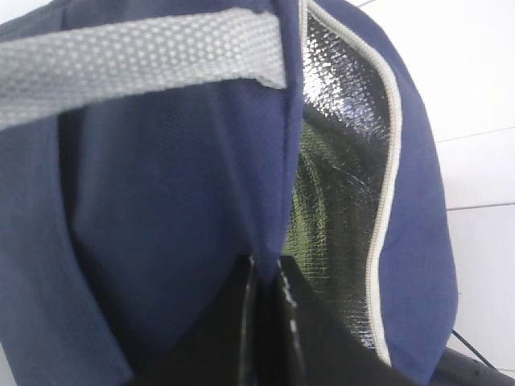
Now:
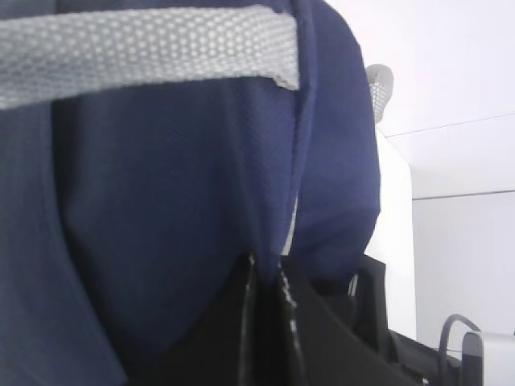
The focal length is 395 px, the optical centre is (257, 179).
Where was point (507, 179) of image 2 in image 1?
out of view
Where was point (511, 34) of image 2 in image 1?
out of view
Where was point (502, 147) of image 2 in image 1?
out of view
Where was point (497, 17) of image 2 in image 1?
out of view
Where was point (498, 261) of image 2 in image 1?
out of view
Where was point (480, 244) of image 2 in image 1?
out of view
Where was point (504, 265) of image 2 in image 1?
out of view
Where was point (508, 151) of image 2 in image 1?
out of view
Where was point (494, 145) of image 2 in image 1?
out of view
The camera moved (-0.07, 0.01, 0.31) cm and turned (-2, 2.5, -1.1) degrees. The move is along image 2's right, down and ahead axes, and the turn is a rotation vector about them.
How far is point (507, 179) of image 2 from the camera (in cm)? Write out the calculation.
In image 1: out of view, so can't triangulate
Depth ≈ 97.3 cm
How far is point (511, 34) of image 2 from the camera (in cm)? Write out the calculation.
In image 1: out of view, so can't triangulate
Depth ≈ 65.6 cm
